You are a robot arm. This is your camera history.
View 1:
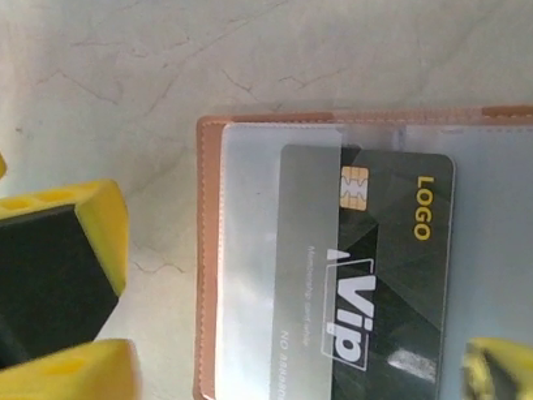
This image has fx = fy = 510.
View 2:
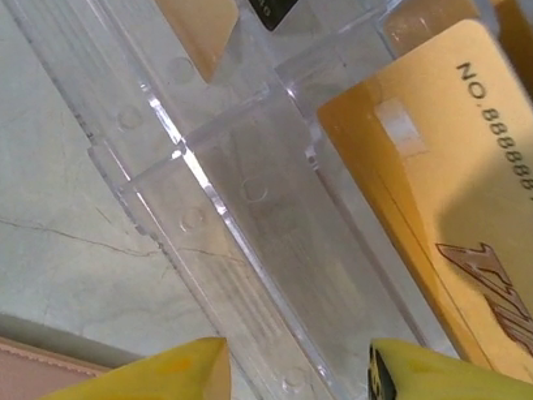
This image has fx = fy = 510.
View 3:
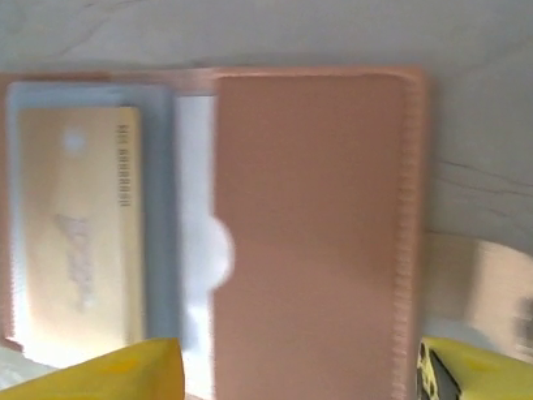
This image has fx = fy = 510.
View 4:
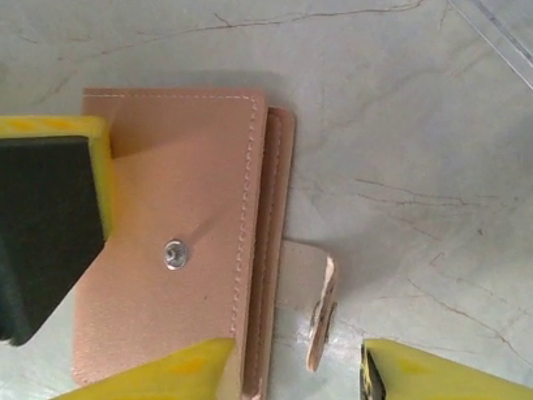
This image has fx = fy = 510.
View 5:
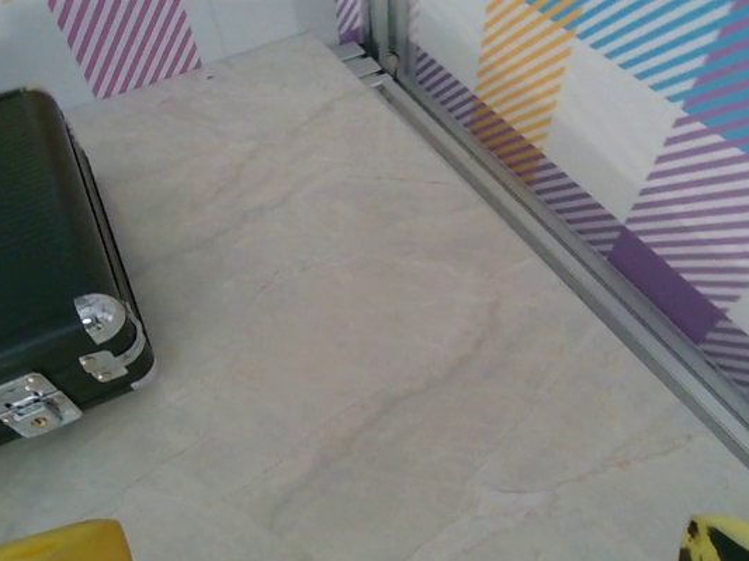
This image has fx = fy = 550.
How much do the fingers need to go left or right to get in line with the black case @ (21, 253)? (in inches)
left by 6.8
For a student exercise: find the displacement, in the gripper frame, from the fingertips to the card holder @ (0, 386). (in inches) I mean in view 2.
left by 3.8 / down by 2.5 / forward by 1.9
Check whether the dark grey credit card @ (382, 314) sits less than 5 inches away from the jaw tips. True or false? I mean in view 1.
true
